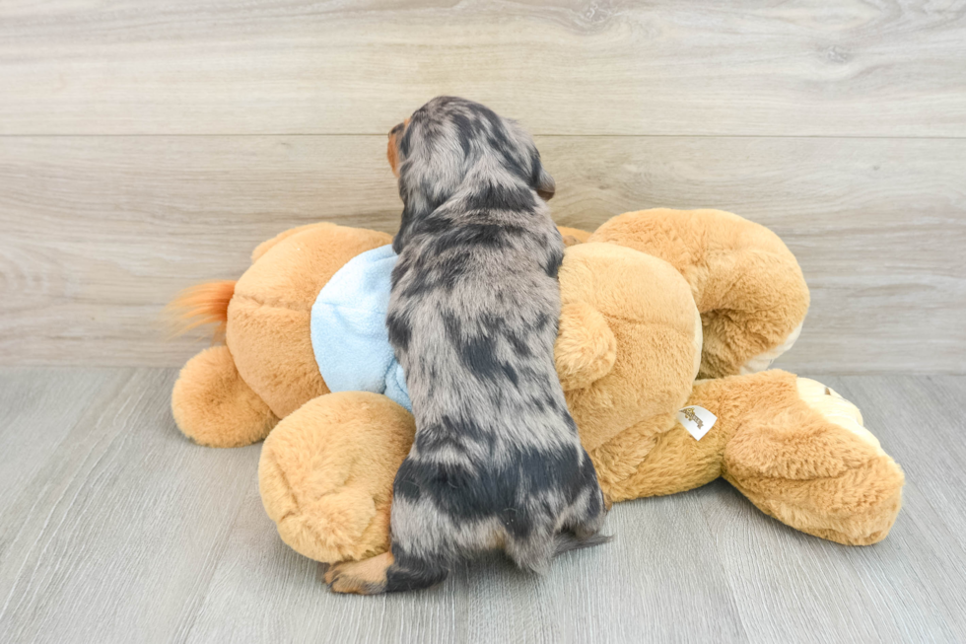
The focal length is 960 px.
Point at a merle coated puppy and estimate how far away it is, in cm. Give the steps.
Location: (476, 357)
Edge pixels: (468, 101), (484, 546)
Size in pixels = √((484 − 468)² + (546 − 101)²) = 445 px
Real size ≈ 27.0 cm
Depth = focal length × real size ÷ size in pixels = 960 × 27.0 ÷ 445 = 58.2 cm
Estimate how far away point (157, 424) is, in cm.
77.5
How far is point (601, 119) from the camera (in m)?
0.748
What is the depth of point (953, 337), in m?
0.833
